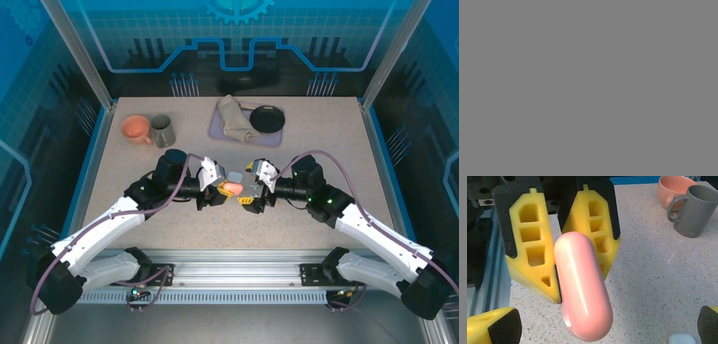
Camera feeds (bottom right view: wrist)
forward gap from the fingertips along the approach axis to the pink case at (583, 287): 11 mm
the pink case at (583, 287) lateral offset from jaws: 13 mm left
